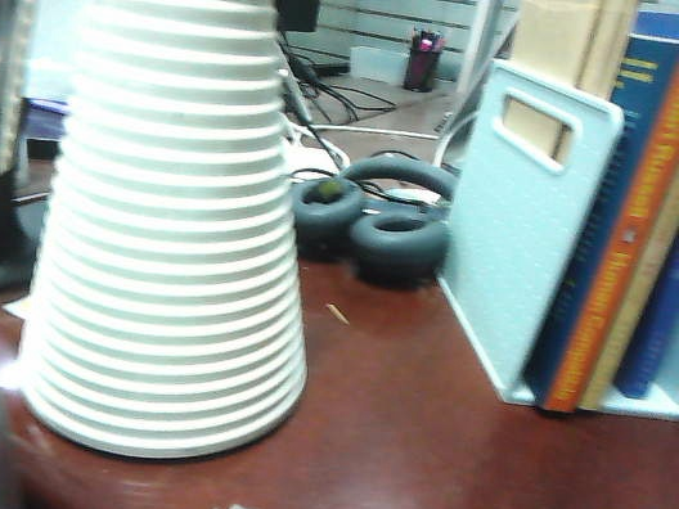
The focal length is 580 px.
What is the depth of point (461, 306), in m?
0.480
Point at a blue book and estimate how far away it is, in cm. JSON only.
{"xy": [648, 64], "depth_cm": 29.0}
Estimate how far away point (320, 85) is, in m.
1.317
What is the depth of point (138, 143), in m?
0.257
